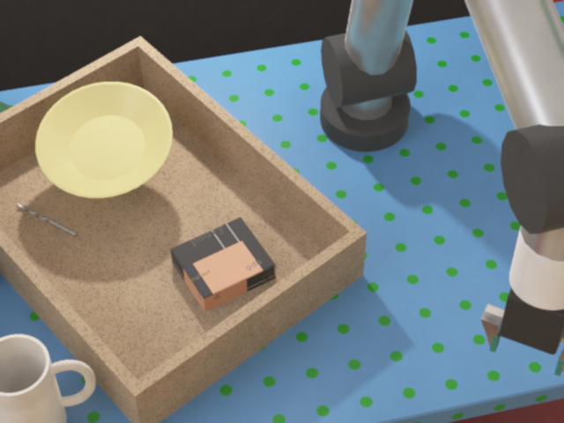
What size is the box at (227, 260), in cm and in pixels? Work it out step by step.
Actual span ≈ 9.1 cm
Opposite edges: (185, 281), (260, 245)
Apparent span = √((260 − 185)² + (281 − 245)²) = 83 px
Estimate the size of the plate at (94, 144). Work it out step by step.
Actual span ≈ 15.3 cm
Opposite edges: (42, 170), (165, 109)
Apparent span = √((165 − 42)² + (170 − 109)²) = 137 px
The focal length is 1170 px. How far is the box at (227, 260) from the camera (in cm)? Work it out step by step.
Distance = focal length × actual span / apparent span = 1170 × 9.1 / 83 = 128.3 cm
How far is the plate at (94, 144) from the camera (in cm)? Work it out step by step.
Distance = focal length × actual span / apparent span = 1170 × 15.3 / 137 = 130.7 cm
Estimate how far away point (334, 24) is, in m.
1.722
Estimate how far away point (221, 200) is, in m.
1.346
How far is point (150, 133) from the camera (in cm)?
132.1
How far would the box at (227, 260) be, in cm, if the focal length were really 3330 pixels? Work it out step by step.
Distance = focal length × actual span / apparent span = 3330 × 9.1 / 83 = 365.1 cm
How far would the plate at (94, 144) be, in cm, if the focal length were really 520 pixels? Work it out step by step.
Distance = focal length × actual span / apparent span = 520 × 15.3 / 137 = 58.1 cm
